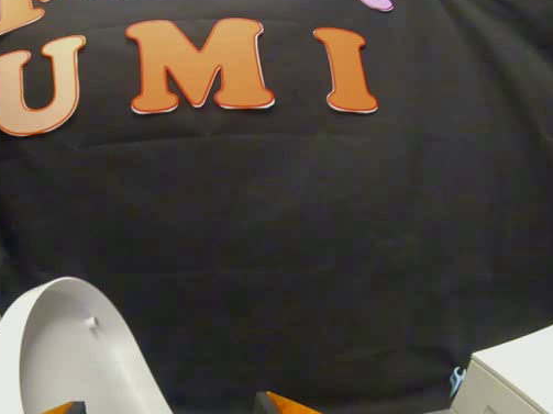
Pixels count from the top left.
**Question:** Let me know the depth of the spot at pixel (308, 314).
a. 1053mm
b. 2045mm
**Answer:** a. 1053mm

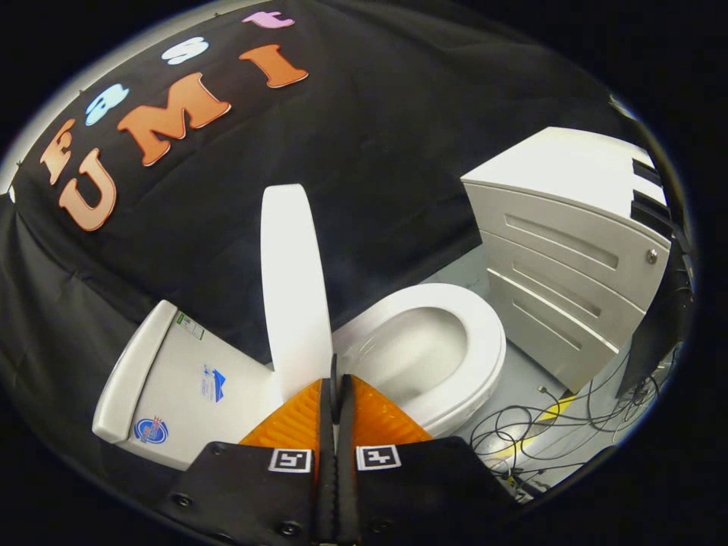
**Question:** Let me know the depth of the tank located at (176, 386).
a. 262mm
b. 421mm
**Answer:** a. 262mm

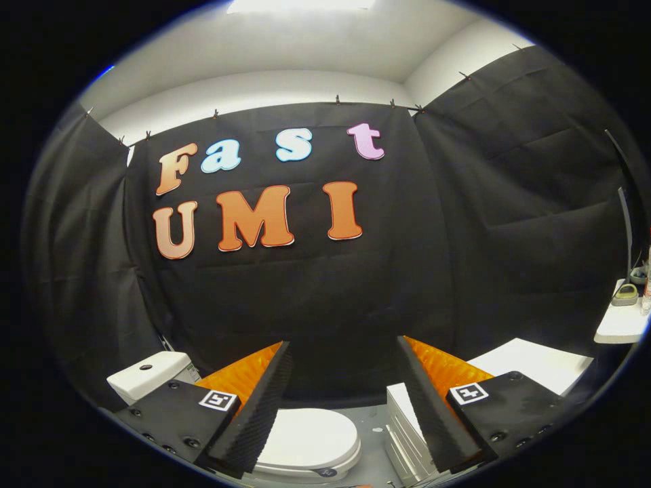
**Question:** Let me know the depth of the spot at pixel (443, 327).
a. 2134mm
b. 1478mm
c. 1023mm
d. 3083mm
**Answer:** c. 1023mm

